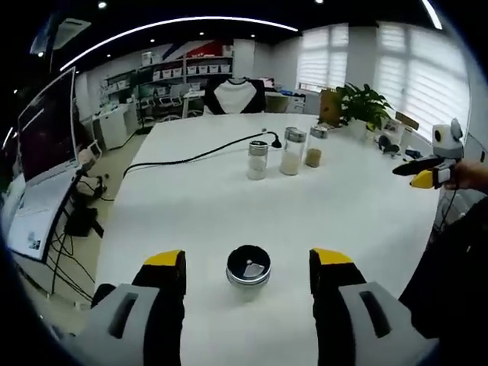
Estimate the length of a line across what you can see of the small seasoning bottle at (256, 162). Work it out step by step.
Real size ≈ 9.5 cm
Edges: (255, 179), (259, 140)
Size in pixels = √((259 − 255)² + (179 − 140)²) = 39 px
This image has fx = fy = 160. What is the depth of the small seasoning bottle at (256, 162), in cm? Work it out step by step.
Distance from the camera = focal length × real size ÷ size in pixels = 160 × 9.5 ÷ 39 = 39.0 cm
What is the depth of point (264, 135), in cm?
67.5
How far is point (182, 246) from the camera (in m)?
0.237
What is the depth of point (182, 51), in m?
3.241
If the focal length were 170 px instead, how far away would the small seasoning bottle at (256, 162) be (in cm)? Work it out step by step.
Distance from the camera = focal length × real size ÷ size in pixels = 170 × 9.5 ÷ 39 = 41.4 cm
